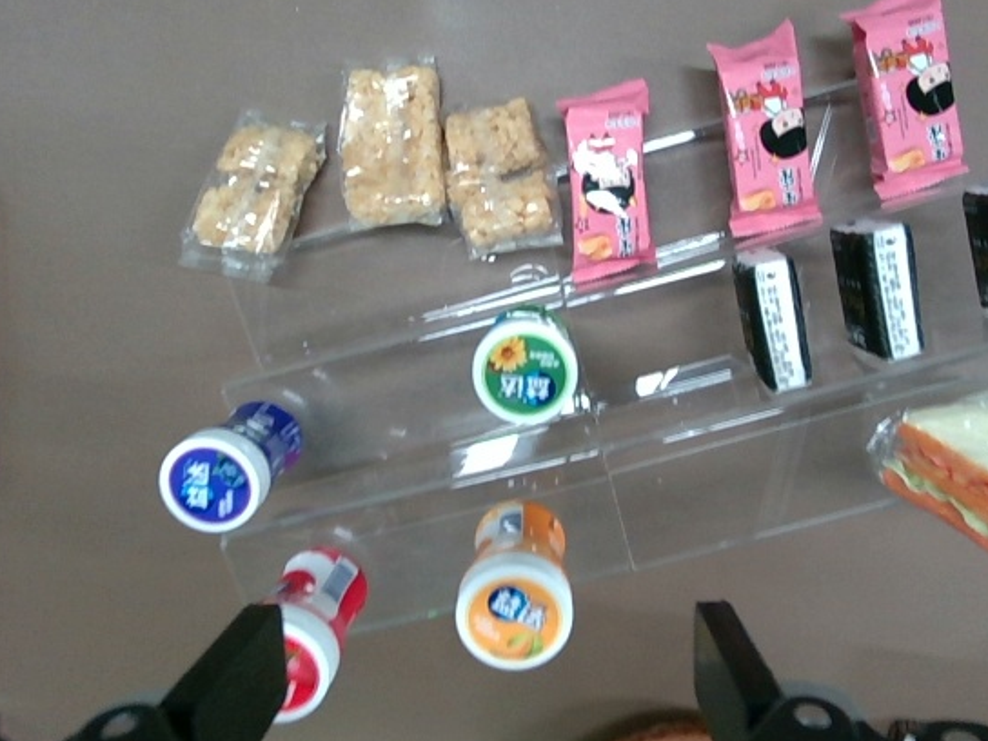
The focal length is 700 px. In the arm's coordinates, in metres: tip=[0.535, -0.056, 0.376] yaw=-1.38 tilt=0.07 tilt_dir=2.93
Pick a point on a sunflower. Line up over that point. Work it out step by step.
Sunflower: pixel (509, 355)
Where the gripper would land: (534, 391)
Offset right in the image ≈ -0.012 m
Offset up in the image ≈ 0.020 m
Image right, in the arm's axes = (cos(yaw), sin(yaw)) = (cos(-1.38), sin(-1.38)) = (0.190, -0.982)
Image up, in the arm's axes = (-sin(yaw), cos(yaw)) = (0.982, 0.190)
Move = offset right × image right + offset up × image up = -0.012 × (0.190, -0.982) + 0.020 × (0.982, 0.190) = (0.017, 0.016) m
Target = tip + move = (0.535, -0.056) + (0.017, 0.016) = (0.552, -0.040) m
Length of the move = √(0.017² + 0.016²) = 0.023 m
Lined up before moving (within 0.02 m)? 0.023 ≥ 0.02, so no
